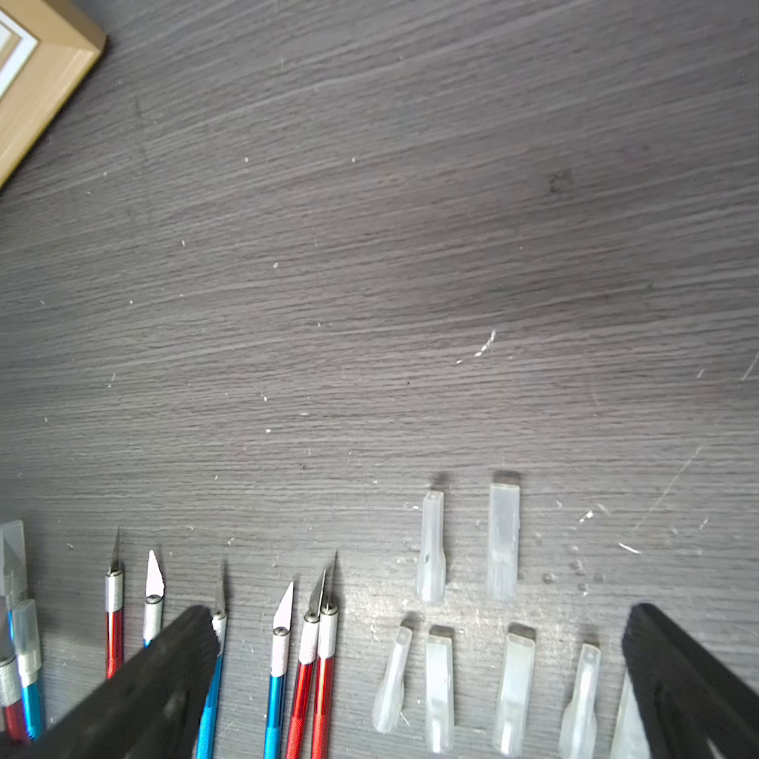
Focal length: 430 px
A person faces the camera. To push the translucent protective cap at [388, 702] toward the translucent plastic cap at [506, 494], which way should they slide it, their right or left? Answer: left
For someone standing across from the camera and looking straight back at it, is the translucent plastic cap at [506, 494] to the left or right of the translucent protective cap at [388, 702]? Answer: left
